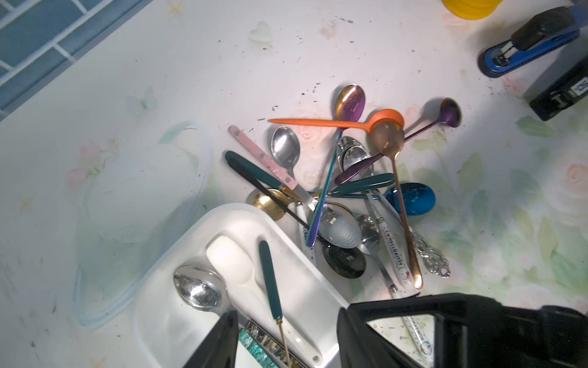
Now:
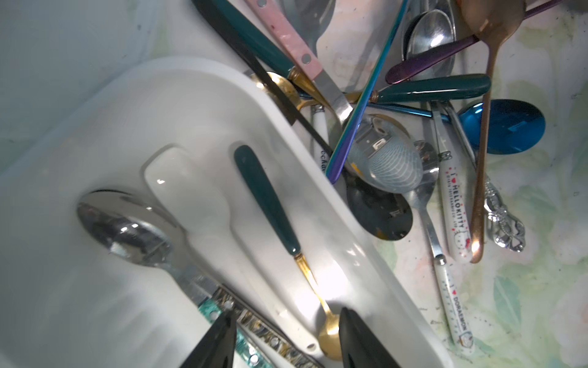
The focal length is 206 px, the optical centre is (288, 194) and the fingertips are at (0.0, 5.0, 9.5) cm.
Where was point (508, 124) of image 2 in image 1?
[410, 198]
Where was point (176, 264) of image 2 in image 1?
[222, 306]
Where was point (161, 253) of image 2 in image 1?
[215, 300]
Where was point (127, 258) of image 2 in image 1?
[198, 304]
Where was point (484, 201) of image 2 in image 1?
[413, 246]
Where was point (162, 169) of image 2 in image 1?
[215, 247]
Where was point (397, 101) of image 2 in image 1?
[345, 193]
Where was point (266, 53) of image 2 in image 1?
[266, 179]
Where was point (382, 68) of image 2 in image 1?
[332, 176]
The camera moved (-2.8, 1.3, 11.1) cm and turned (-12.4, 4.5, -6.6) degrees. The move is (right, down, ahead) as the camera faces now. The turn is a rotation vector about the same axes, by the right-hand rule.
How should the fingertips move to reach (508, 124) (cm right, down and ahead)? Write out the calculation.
In image 1: (410, 198)
Lens distortion: small
Without the rotation = (410, 198) rotated by (12.4, -4.5, 6.6) degrees = (392, 167)
Shift in x = 392 - 508 = -116 px
Pixels from centre = 392 - 288 = 104 px
Depth = (focal length * move right - pixels from centre * move ahead) / shift = (206 * (-2.8) - 104 * 11.1) / (-116) = (-576.8 - 1154.4) / (-116) = -1731.2 / (-116) = 14.9 cm
Right of the camera ≈ 16.0 cm
Down from the camera ≈ -4.8 cm
Offset = (right, down, depth) - fingertips = (16.0, -4.8, 14.9) - (0.0, 5.0, 9.5) = (16.0, -9.8, 5.4) cm
Between the fingers? no
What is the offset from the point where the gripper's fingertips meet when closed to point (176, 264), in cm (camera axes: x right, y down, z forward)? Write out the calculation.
In image 1: (222, 306)
Lens distortion: small
Without the rotation = (222, 306) rotated by (12.4, -4.5, 6.6) degrees = (201, 248)
Shift in x = 201 - 176 = 25 px
Pixels from centre = 201 - 288 = -87 px
Depth = (focal length * move right - pixels from centre * move ahead) / shift = (206 * (-2.8) - (-87) * 11.1) / 25 = (-576.8 - (-965.7)) / 25 = 388.9 / 25 = 15.6 cm
Right of the camera ≈ -8.5 cm
Down from the camera ≈ 4.9 cm
Offset = (right, down, depth) - fingertips = (-8.5, 4.9, 15.6) - (0.0, 5.0, 9.5) = (-8.5, -0.1, 6.1) cm
Between the fingers? no
